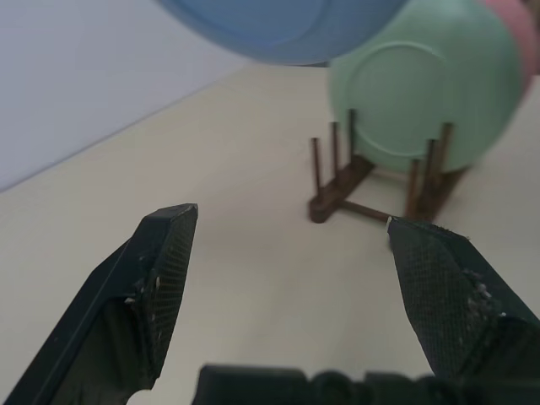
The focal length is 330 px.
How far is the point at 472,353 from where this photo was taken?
2.54 inches

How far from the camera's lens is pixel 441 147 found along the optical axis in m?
0.283

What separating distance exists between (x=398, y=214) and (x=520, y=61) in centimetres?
15.9

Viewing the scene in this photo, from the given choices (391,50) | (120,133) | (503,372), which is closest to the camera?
(503,372)

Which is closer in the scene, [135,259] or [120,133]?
[135,259]

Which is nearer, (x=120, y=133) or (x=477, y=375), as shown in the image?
(x=477, y=375)

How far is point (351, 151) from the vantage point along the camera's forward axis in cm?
35.5

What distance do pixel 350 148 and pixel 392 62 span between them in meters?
0.100

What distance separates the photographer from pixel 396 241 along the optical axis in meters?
0.098

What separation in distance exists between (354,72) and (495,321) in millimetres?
278

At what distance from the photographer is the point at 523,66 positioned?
0.843 ft

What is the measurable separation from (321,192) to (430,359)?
258mm

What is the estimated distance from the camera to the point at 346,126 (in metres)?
0.339

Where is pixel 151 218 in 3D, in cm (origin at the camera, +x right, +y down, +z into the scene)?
(-2.8, 0.3, 7.8)

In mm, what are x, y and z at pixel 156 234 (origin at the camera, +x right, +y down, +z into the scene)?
(-25, 7, 73)

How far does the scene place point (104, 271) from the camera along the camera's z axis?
0.211 ft

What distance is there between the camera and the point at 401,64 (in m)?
0.270

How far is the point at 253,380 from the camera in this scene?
51 millimetres

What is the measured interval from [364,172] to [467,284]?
1.072 ft

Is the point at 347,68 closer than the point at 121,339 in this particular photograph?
No

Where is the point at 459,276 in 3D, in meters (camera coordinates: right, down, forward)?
(0.039, 0.015, 0.068)

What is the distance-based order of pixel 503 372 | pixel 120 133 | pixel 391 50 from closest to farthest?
pixel 503 372
pixel 391 50
pixel 120 133

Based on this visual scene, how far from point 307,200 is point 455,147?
0.505 ft
